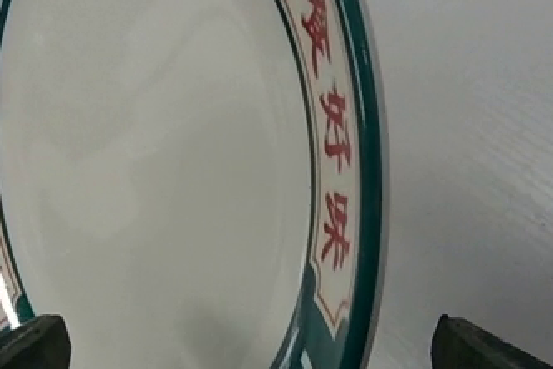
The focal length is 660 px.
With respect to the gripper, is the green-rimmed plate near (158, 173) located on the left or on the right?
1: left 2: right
1
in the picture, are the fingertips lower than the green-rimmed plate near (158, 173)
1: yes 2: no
1
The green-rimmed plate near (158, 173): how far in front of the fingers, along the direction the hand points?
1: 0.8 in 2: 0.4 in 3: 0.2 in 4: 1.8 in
4
